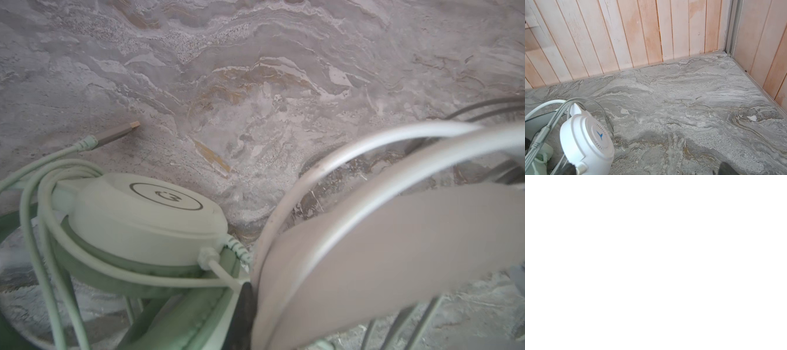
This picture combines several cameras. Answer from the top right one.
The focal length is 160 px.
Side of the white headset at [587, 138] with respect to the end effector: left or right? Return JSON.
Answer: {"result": "left"}
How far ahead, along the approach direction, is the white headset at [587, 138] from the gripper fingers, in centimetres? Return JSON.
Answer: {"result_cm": 9.8}
